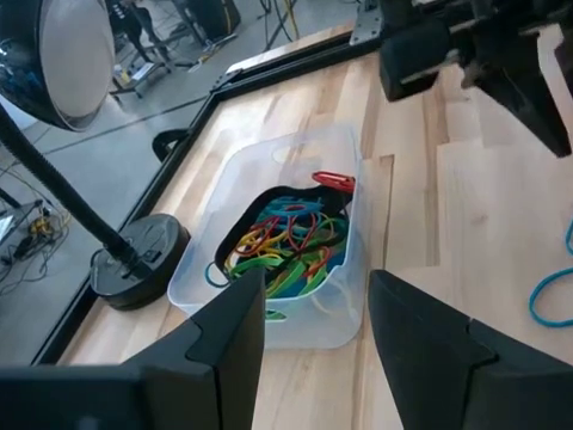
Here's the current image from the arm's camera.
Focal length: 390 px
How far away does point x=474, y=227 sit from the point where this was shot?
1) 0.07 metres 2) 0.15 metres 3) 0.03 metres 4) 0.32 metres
4
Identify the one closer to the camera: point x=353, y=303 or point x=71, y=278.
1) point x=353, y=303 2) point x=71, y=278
1
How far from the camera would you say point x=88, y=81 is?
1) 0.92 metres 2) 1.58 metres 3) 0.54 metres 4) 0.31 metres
4
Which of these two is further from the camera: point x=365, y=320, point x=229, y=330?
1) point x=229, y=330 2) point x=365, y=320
2
